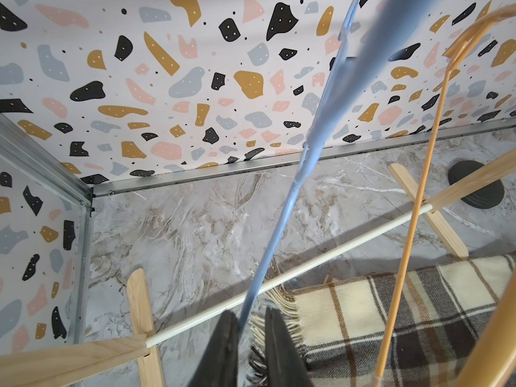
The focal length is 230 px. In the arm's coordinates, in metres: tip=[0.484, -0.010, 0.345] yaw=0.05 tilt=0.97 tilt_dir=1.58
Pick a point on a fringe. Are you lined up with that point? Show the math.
Fringe: pixel (278, 294)
Spot straight below the gripper: (242, 324)
Gap right in the image: about 0.060 m
Gap up in the image: about 0.042 m
Image right, in the arm's axes = (cos(yaw), sin(yaw)) = (cos(0.05), sin(0.05)) = (0.999, 0.050)
Image up, in the arm's axes = (-sin(yaw), cos(yaw)) = (-0.050, 0.999)
Move = gap right * image right + gap up * image up = 0.060 * (0.999, 0.050) + 0.042 * (-0.050, 0.999) = (0.058, 0.045) m
Target = tip + move = (0.484, -0.010) + (0.058, 0.045) = (0.542, 0.035) m
Distance to move = sqrt(0.058^2 + 0.045^2) = 0.073 m
Lined up (within 0.02 m)? 0.073 >= 0.02, so no
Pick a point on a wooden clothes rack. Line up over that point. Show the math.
Wooden clothes rack: pixel (58, 366)
Spot straight below the gripper: (242, 324)
Gap right in the image: about -0.148 m
Gap up in the image: about -0.028 m
Image right, in the arm's axes = (cos(yaw), sin(yaw)) = (cos(0.05), sin(0.05)) = (0.999, 0.050)
Image up, in the arm's axes = (-sin(yaw), cos(yaw)) = (-0.050, 0.999)
Move = gap right * image right + gap up * image up = -0.148 * (0.999, 0.050) + (-0.028) * (-0.050, 0.999) = (-0.146, -0.035) m
Target = tip + move = (0.484, -0.010) + (-0.146, -0.035) = (0.338, -0.045) m
Distance to move = sqrt((-0.146)^2 + (-0.035)^2) = 0.150 m
Lined up before moving (within 0.02 m)? 0.150 >= 0.02, so no
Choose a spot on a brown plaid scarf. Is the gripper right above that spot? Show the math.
Brown plaid scarf: pixel (336, 312)
Spot straight below the gripper: (242, 324)
Gap right in the image: about 0.148 m
Gap up in the image: about 0.014 m
Image right, in the arm's axes = (cos(yaw), sin(yaw)) = (cos(0.05), sin(0.05)) = (0.999, 0.050)
Image up, in the arm's axes = (-sin(yaw), cos(yaw)) = (-0.050, 0.999)
Move = gap right * image right + gap up * image up = 0.148 * (0.999, 0.050) + 0.014 * (-0.050, 0.999) = (0.147, 0.021) m
Target = tip + move = (0.484, -0.010) + (0.147, 0.021) = (0.631, 0.011) m
Distance to move = sqrt(0.147^2 + 0.021^2) = 0.148 m
Lined up (within 0.02 m)? 0.148 >= 0.02, so no
